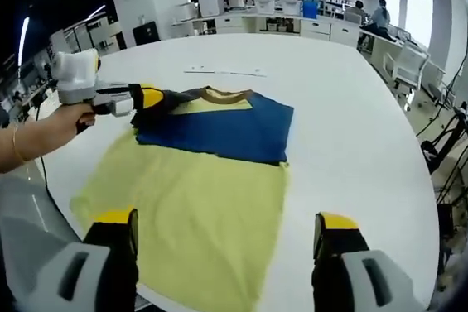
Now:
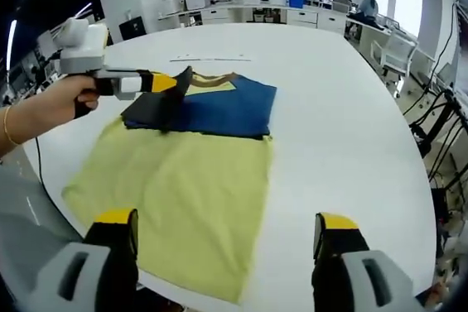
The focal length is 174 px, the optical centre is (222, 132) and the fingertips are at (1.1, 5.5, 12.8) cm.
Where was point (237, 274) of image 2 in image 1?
[248, 300]
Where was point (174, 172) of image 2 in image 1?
[185, 194]
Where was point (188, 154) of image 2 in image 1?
[200, 176]
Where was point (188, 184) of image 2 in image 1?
[200, 208]
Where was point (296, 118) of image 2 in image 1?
[312, 143]
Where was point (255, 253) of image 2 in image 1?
[267, 280]
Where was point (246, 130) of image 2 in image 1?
[262, 154]
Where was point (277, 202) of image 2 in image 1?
[290, 230]
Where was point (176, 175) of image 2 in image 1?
[187, 197]
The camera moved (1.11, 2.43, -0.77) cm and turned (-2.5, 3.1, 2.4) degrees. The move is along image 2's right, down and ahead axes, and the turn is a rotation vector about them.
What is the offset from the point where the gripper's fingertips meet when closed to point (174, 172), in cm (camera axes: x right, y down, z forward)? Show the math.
In image 1: (185, 194)
Lens distortion: too large to triangulate
Depth ~ 24.7 cm
Right of the camera ~ -7.2 cm
Down from the camera ~ 6.0 cm
Offset = (right, down, depth) - fingertips = (-7.2, 6.0, 24.7) - (1.1, 5.5, 12.8) = (-8.3, 0.5, 11.9) cm
Between the fingers? no
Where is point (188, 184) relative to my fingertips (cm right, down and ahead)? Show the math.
In image 1: (200, 208)
Lens distortion: too large to triangulate
Depth ~ 23.1 cm
Right of the camera ~ -4.8 cm
Down from the camera ~ 7.3 cm
Offset = (right, down, depth) - fingertips = (-4.8, 7.3, 23.1) - (1.1, 5.5, 12.8) = (-5.9, 1.8, 10.3) cm
Between the fingers? no
